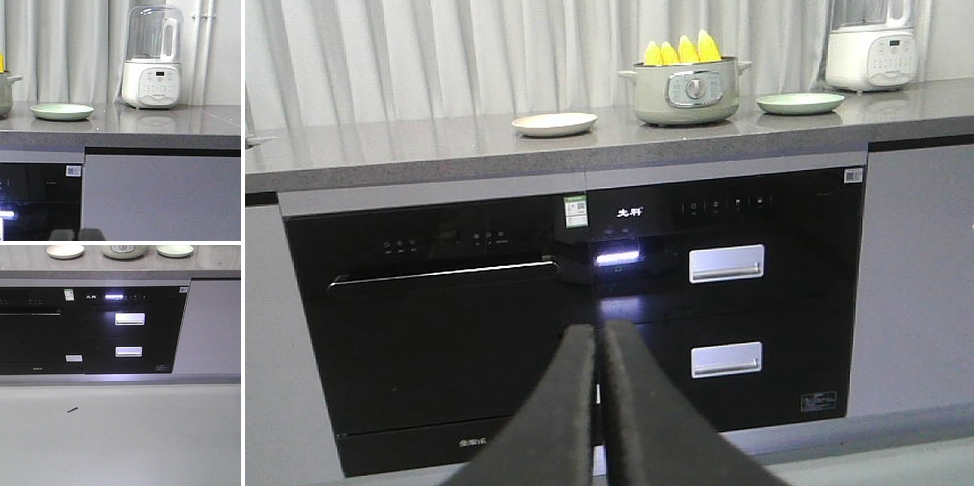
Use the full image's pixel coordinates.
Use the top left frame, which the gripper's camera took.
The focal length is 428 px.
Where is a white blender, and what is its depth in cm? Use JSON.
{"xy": [152, 56], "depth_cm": 161.1}
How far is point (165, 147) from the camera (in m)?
1.150
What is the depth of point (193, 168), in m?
1.169
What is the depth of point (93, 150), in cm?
109.5
